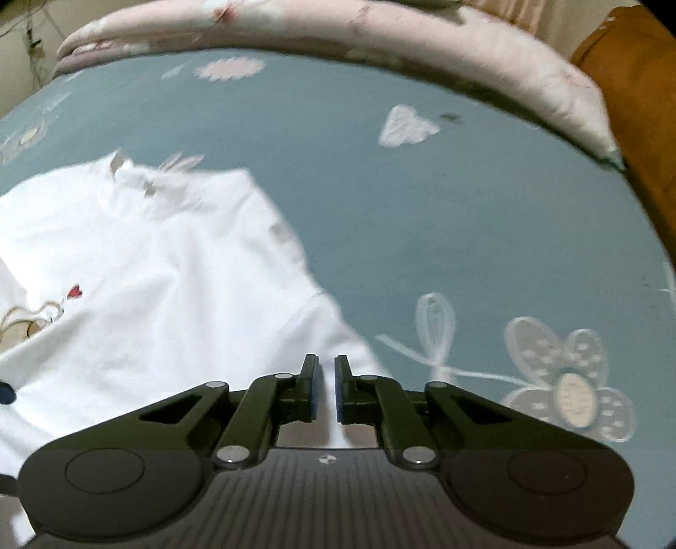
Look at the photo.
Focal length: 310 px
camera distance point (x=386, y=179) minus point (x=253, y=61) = -9 inches
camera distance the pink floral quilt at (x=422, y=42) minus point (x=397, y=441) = 15 inches
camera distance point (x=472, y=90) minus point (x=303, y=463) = 18 inches
